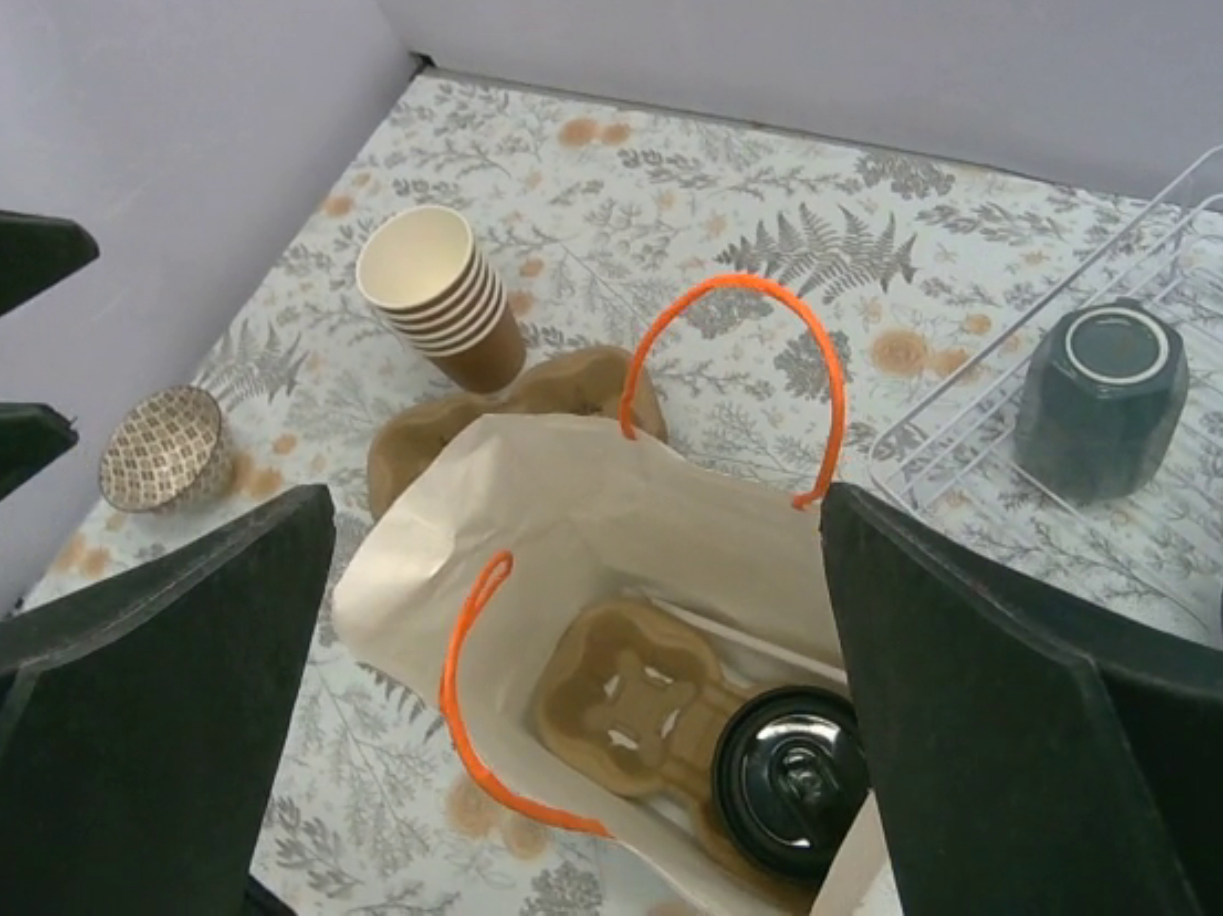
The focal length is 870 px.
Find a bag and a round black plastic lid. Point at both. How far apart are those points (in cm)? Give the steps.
Bag: at (545, 516), depth ≈ 43.8 cm
Round black plastic lid: at (790, 782), depth ≈ 40.6 cm
Offset in the image plane ≈ 16.8 cm
Depth offset = 43.8 - 40.6 = 3.2 cm
Distance = √(offset in the image plane² + depth offset²) = √(16.8² + 3.2²) = 17.1 cm
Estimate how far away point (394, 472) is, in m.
0.629
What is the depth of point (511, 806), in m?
0.249
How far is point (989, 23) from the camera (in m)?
0.604
